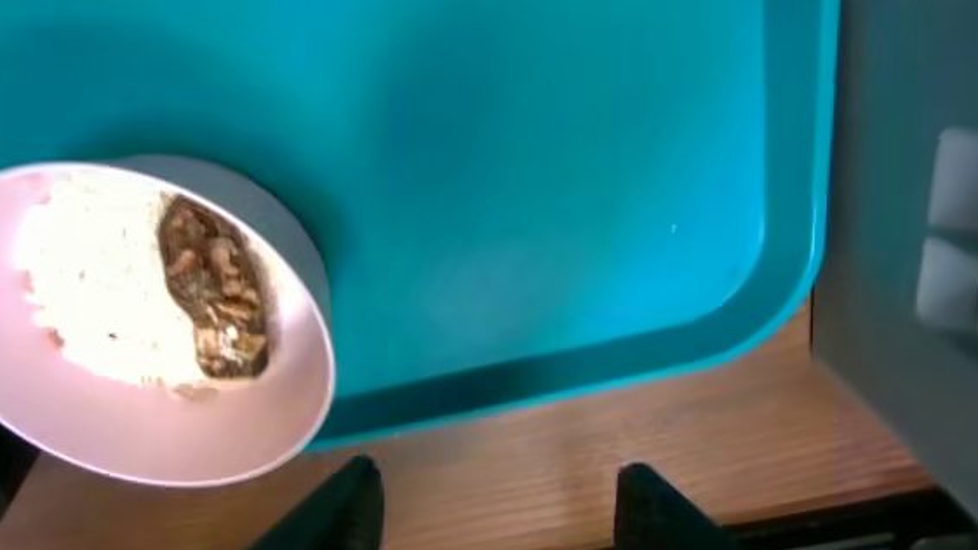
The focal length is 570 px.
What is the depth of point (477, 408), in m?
0.235
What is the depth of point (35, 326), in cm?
19.5
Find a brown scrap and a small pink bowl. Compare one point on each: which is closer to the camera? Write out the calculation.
Brown scrap: pixel (214, 288), depth ≈ 17.9 cm
Small pink bowl: pixel (66, 418), depth ≈ 19.9 cm
Compare the depths: 17.9 < 19.9
Closer to the camera: brown scrap
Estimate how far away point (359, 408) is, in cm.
24.4
